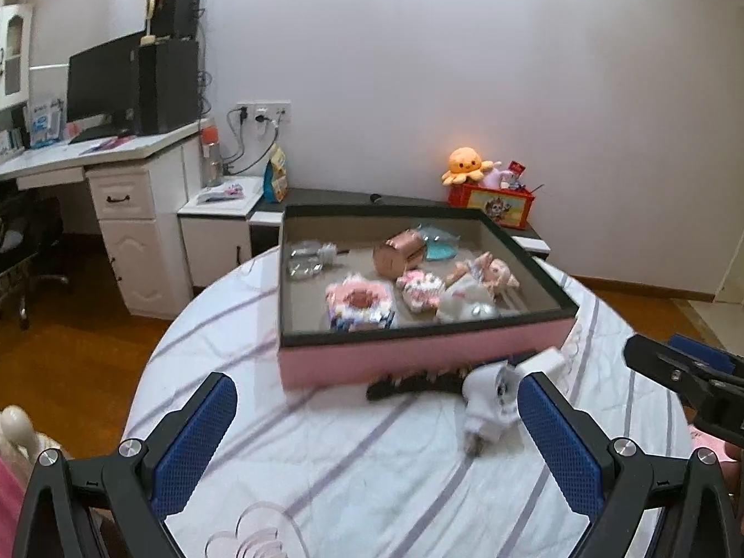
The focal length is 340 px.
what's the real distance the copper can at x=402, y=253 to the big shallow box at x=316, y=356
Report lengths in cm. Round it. About 17cm.
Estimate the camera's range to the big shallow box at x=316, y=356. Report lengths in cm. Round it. About 24cm.
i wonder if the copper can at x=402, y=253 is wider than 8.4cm No.
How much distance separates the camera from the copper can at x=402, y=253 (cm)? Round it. About 37cm.
